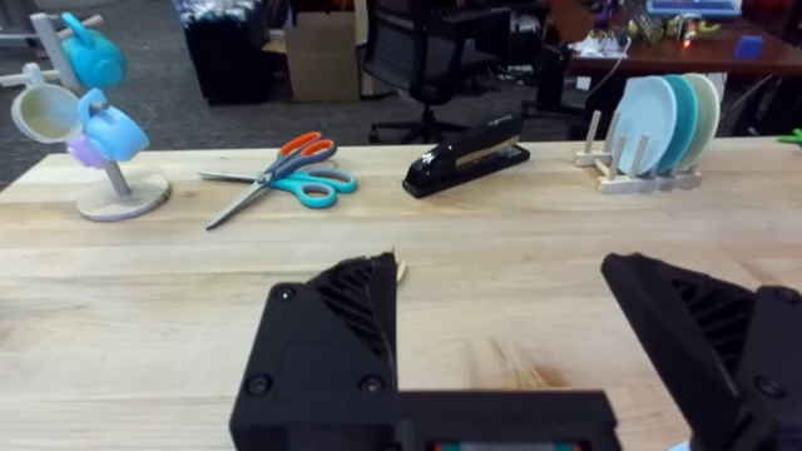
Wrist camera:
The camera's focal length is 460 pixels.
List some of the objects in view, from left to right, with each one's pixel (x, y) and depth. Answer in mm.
cream mug: [46, 113]; 452 mm
purple mug: [79, 145]; 481 mm
blue mug: [95, 62]; 473 mm
blue mug: [112, 133]; 466 mm
wooden mug tree: [115, 199]; 538 mm
scissors: [308, 148]; 591 mm
scissors: [316, 188]; 555 mm
cardboard box: [322, 55]; 2776 mm
black office chair: [416, 53]; 1932 mm
black stapler: [491, 147]; 571 mm
light blue plate: [648, 104]; 523 mm
light blue plate: [687, 102]; 498 mm
cream plate: [708, 102]; 505 mm

